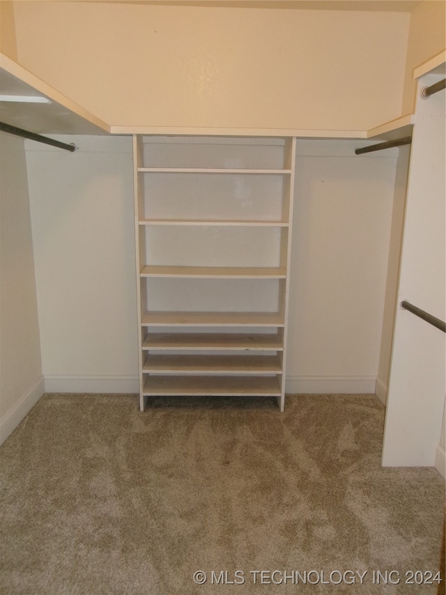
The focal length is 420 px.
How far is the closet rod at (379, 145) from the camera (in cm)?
239.5
